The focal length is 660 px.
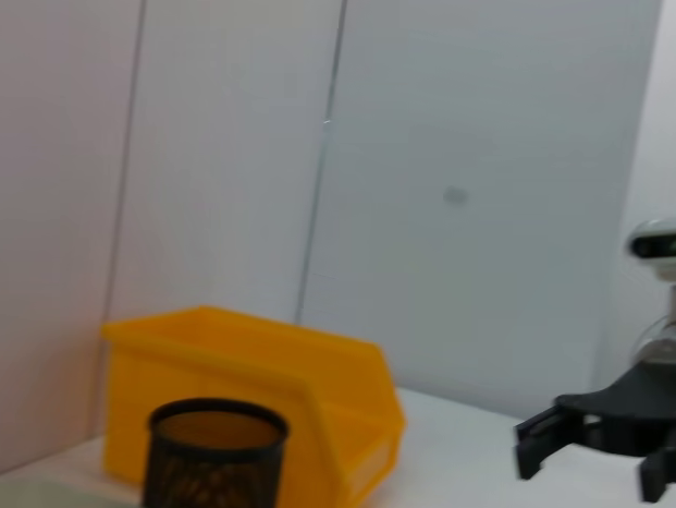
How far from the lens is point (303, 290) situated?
95.7cm

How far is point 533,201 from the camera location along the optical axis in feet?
2.791

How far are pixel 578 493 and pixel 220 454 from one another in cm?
41.0

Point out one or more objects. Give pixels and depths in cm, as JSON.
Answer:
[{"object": "yellow bin", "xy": [318, 398], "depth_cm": 44.3}]

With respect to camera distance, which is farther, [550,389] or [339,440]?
[550,389]

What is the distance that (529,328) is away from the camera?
852mm

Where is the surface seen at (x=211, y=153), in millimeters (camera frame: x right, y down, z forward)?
(-131, -105, 691)

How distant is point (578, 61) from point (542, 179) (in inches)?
5.87

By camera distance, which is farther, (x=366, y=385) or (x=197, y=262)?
(x=197, y=262)

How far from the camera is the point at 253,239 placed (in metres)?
0.806

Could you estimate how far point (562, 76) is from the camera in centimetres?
83.8

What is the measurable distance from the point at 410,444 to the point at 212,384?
0.938 ft

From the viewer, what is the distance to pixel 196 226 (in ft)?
2.258

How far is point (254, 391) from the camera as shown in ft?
1.523

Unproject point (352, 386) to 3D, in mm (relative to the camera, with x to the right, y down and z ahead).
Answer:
(12, 114, 570)

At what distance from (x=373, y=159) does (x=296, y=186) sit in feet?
0.377

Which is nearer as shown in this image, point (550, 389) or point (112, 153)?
point (112, 153)

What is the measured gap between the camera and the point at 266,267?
2.800 ft
